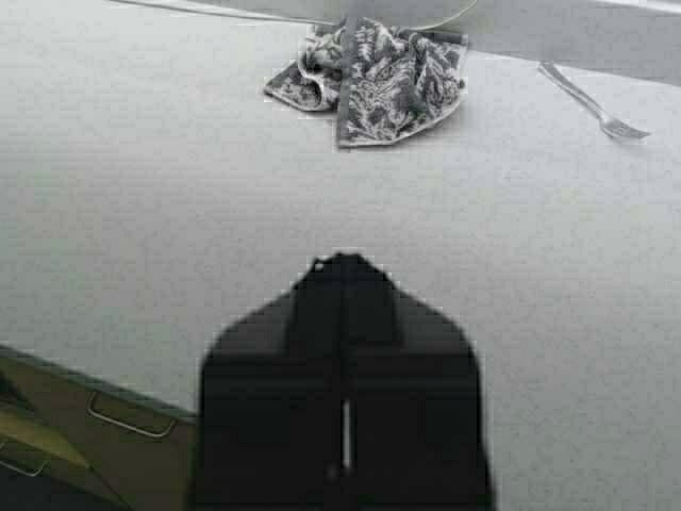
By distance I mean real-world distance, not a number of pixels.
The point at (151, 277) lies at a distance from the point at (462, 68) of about 41.9 centimeters.
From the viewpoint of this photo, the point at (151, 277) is 64.5 centimeters away.
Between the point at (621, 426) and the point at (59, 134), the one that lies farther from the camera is the point at (59, 134).
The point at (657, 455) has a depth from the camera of 51.2 centimeters.
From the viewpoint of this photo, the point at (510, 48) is 80.3 centimeters away.
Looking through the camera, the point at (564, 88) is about 77.0 centimeters away.
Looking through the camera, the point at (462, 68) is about 79.5 centimeters away.
